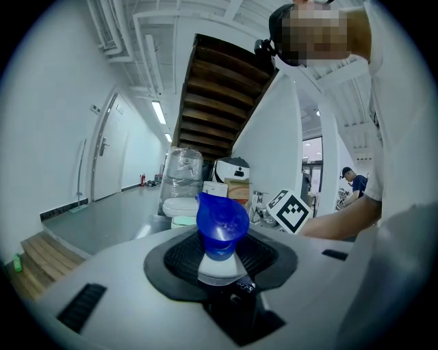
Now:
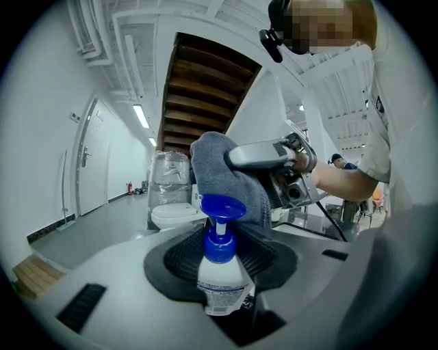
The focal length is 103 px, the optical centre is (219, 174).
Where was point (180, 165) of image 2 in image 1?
[194, 162]
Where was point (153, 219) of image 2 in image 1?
[164, 209]
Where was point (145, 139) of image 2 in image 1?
[161, 135]
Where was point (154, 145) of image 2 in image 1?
[169, 141]
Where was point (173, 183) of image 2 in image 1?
[185, 178]
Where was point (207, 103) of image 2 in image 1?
[224, 104]
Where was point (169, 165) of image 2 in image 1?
[183, 161]
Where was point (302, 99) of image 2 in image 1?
[319, 104]
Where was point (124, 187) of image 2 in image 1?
[138, 178]
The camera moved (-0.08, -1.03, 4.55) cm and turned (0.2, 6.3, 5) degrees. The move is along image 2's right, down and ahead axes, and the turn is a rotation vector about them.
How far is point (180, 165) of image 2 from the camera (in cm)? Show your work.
Match in image 1: (194, 162)
Lens distortion: small
Corrected for the turn = (194, 162) rotated by (-0.2, -6.3, -5) degrees = (181, 165)
Shift in x = 181 - 180 = 1 px, too small to triangulate
Estimated depth ≈ 132.3 cm
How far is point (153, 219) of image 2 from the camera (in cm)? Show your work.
Match in image 1: (164, 209)
Lens distortion: too large to triangulate
Estimated depth ≈ 81.3 cm
